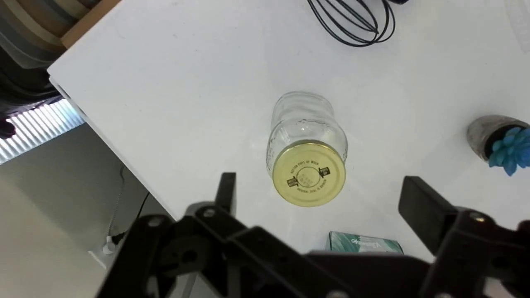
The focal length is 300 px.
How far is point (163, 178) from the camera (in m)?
0.500
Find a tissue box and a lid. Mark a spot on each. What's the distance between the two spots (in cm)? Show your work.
Tissue box: pixel (343, 242), depth ≈ 48.7 cm
Lid: pixel (308, 170), depth ≈ 26.4 cm
Gap in the image plane ≈ 15.7 cm
Depth gap = 48.7 − 26.4 = 22.3 cm
Total distance = √(gap in the image plane² + depth gap²) = √(15.7² + 22.3²) = 27.3 cm
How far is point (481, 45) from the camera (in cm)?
38.3
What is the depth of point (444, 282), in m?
0.074
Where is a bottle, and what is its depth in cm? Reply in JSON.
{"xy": [308, 143], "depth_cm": 26.3}
